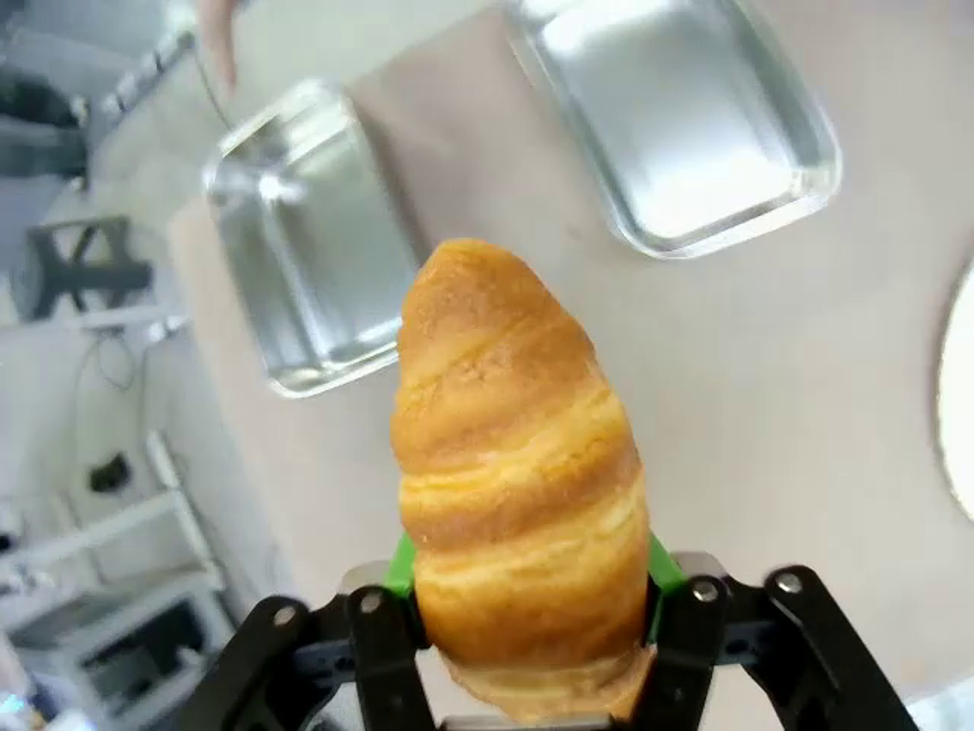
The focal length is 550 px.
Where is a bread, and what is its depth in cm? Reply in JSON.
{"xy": [522, 494], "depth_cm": 9.5}
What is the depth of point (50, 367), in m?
1.895
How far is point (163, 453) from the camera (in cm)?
165.0
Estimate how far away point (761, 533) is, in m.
0.317
